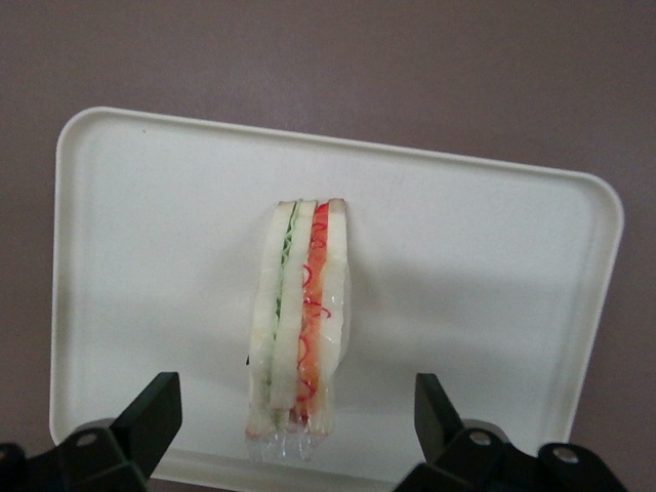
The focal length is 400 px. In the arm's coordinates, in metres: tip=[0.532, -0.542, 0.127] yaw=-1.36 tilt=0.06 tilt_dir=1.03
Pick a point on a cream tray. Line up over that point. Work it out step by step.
Cream tray: at (483, 267)
Spot straight below the gripper: (309, 345)
Error right in the picture ≈ 0.114 m
Error up in the picture ≈ 0.025 m
Picture right, in the arm's axes = (cos(yaw), sin(yaw)) = (cos(-1.36), sin(-1.36)) = (0.209, -0.978)
Picture up, in the arm's axes = (-sin(yaw), cos(yaw)) = (0.978, 0.209)
Move = error right × picture right + error up × picture up = 0.114 × (0.209, -0.978) + 0.025 × (0.978, 0.209) = (0.048, -0.106) m
New position = tip + move = (0.532, -0.542) + (0.048, -0.106) = (0.580, -0.648) m
Length of the move = √(0.048² + (-0.106)²) = 0.116 m
Lined up to begin with (within 0.02 m)? 0.116 ≥ 0.02, so no
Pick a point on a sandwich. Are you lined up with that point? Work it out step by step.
Sandwich: at (298, 329)
Spot straight below the gripper: (309, 345)
Error right in the picture ≈ -0.006 m
Error up in the picture ≈ 0.006 m
Picture right, in the arm's axes = (cos(yaw), sin(yaw)) = (cos(-1.36), sin(-1.36)) = (0.209, -0.978)
Picture up, in the arm's axes = (-sin(yaw), cos(yaw)) = (0.978, 0.209)
Move = error right × picture right + error up × picture up = -0.006 × (0.209, -0.978) + 0.006 × (0.978, 0.209) = (0.005, 0.007) m
New position = tip + move = (0.532, -0.542) + (0.005, 0.007) = (0.537, -0.535) m
Length of the move = √(0.005² + 0.007²) = 0.009 m
Lined up (within 0.02 m)? 0.009 < 0.02, so yes
